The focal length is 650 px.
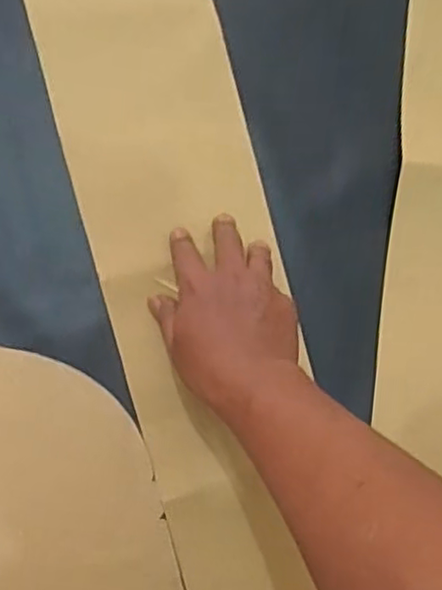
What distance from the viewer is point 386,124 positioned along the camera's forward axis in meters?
0.570

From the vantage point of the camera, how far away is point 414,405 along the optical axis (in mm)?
534

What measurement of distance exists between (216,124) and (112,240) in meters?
0.120

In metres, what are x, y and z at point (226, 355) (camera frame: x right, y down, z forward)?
(0.003, 0.039, 0.413)

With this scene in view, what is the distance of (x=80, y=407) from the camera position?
0.494 metres

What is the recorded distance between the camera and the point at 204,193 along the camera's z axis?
0.537m

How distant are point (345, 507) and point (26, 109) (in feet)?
1.309

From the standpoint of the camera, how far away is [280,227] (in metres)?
0.548

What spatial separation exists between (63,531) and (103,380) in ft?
0.401

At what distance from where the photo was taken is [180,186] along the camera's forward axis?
0.536 meters

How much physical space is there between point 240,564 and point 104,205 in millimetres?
297

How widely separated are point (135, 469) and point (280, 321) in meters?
0.165

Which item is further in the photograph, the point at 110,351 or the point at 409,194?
the point at 409,194

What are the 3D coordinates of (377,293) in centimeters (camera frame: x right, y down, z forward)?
(12.2, 0.3, 54.6)

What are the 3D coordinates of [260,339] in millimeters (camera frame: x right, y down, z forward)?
(24, 31, 427)

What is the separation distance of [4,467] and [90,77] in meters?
0.303

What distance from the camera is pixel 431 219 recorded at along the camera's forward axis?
0.557m

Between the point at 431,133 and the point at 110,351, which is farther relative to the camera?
the point at 431,133

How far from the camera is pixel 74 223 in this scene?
0.522 meters

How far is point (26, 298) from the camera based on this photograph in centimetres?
51.2
